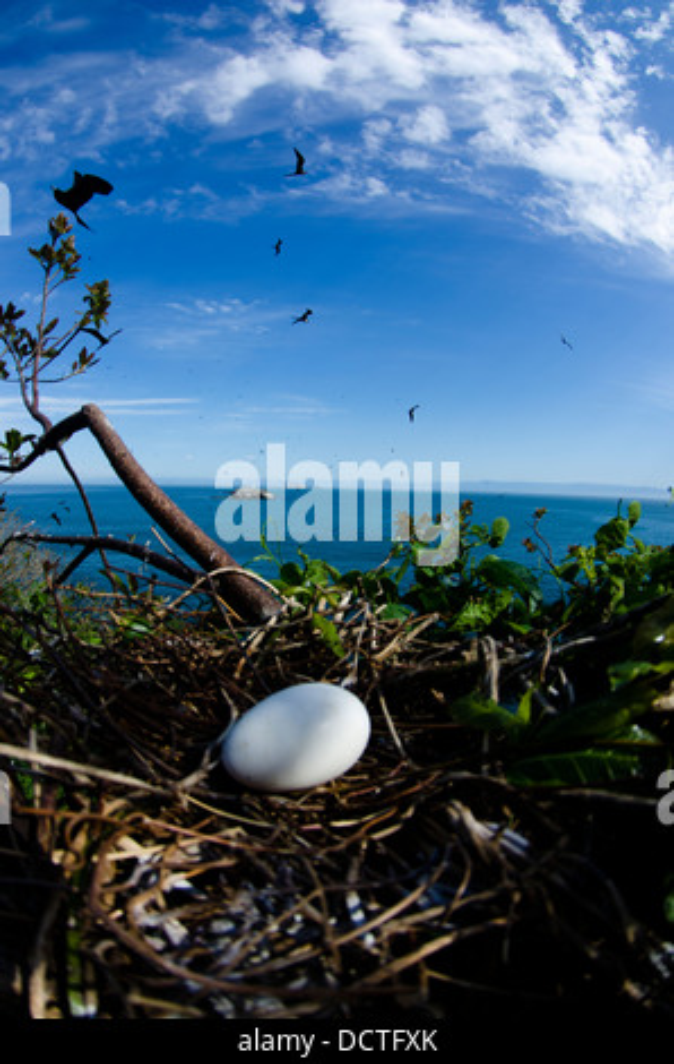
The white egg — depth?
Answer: 34.1 centimetres
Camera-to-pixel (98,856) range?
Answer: 27.3 centimetres
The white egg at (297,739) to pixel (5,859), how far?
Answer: 12.9 centimetres
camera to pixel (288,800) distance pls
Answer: 34.3 centimetres
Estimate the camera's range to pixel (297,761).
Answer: 33.9 centimetres
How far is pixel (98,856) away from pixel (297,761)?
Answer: 9.8 centimetres
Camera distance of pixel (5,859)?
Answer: 29.8 centimetres
